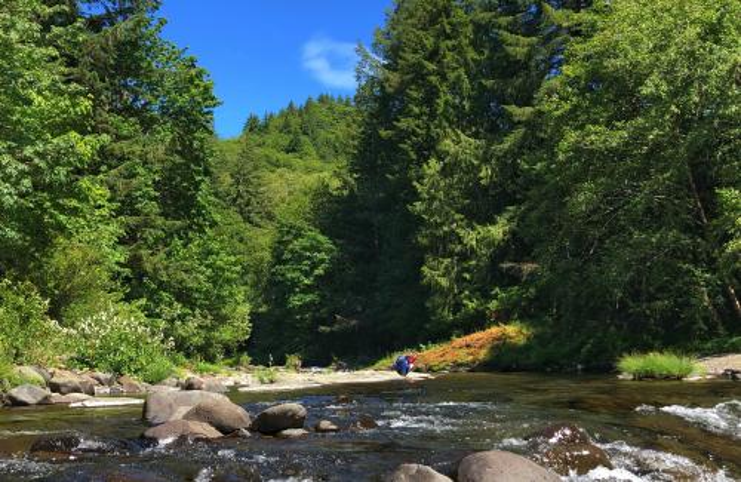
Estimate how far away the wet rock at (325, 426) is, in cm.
1101.6
